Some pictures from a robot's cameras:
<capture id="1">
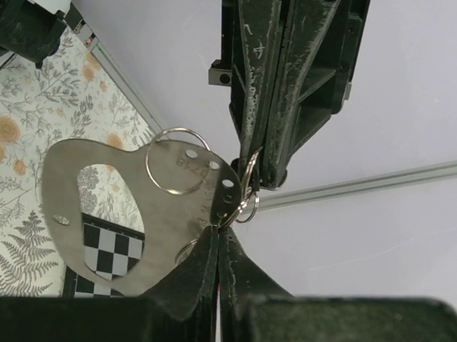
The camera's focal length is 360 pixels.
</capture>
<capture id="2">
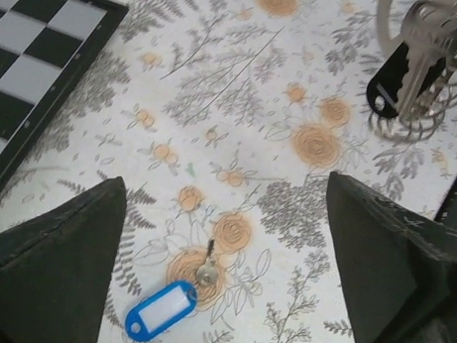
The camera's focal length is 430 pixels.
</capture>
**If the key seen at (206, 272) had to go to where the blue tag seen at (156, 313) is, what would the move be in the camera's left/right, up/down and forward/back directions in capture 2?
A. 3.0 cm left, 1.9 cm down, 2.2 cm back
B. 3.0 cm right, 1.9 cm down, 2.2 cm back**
A. 3.0 cm left, 1.9 cm down, 2.2 cm back

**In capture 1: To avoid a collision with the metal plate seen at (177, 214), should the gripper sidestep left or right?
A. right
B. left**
A. right

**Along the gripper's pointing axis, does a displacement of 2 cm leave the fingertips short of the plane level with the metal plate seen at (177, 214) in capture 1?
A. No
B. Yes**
A. No

